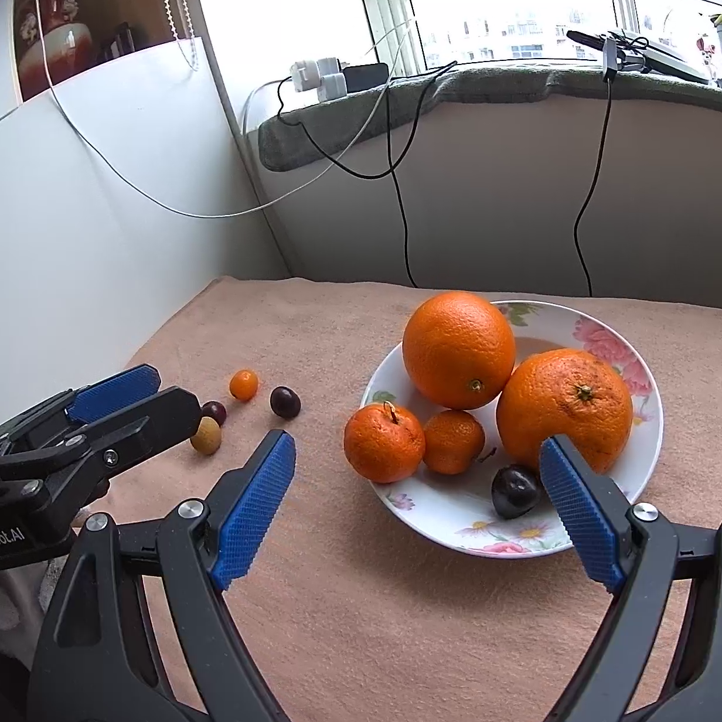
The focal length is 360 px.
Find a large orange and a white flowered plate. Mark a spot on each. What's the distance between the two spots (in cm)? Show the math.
Large orange: pixel (459, 347), depth ≈ 17.9 cm
White flowered plate: pixel (453, 511), depth ≈ 16.7 cm
Difference across the image ≈ 8.3 cm
Depth difference = 17.9 - 16.7 = 1.2 cm
Total distance = sqrt(difference across the image^2 + depth difference^2) = sqrt(8.3^2 + 1.2^2) = 8.4 cm
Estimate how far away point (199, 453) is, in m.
0.253
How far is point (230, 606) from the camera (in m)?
0.151
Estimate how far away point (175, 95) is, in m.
0.341
